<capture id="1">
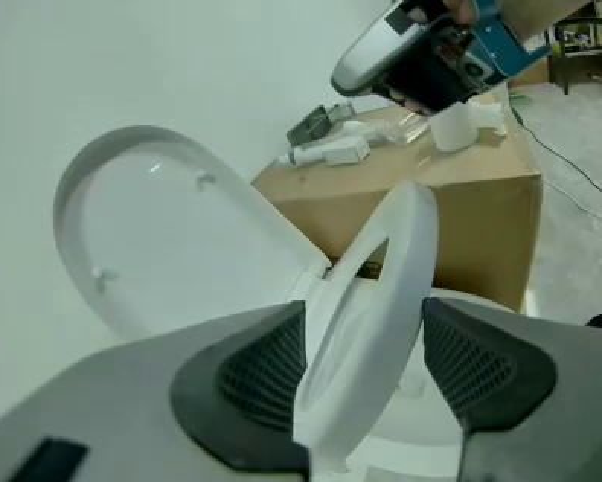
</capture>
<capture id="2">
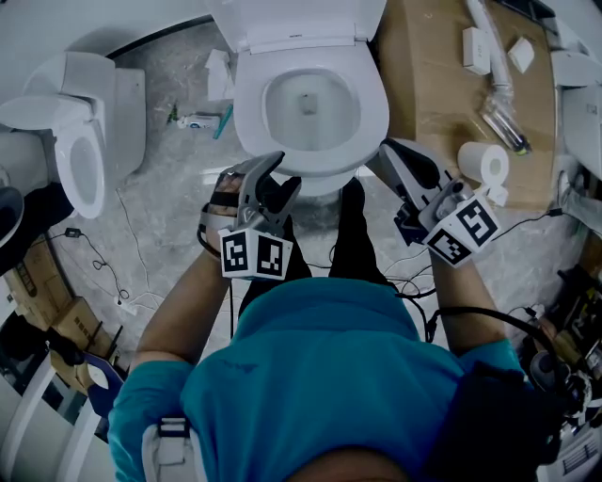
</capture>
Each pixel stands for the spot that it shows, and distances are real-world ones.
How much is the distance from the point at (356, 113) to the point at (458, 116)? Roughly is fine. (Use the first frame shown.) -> Straight-line distance, the point at (356, 113) to the point at (458, 116): 25 in.
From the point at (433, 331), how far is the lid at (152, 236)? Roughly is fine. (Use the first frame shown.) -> The segment joining the point at (433, 331) and the lid at (152, 236) has a length of 18 in.
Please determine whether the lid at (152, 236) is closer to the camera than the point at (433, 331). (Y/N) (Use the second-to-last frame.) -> N
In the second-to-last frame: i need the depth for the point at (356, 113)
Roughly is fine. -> The estimated depth of the point at (356, 113) from the camera is 34 in.
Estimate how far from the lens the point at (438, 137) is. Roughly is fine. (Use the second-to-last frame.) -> The point at (438, 137) lies at roughly 15 in from the camera.
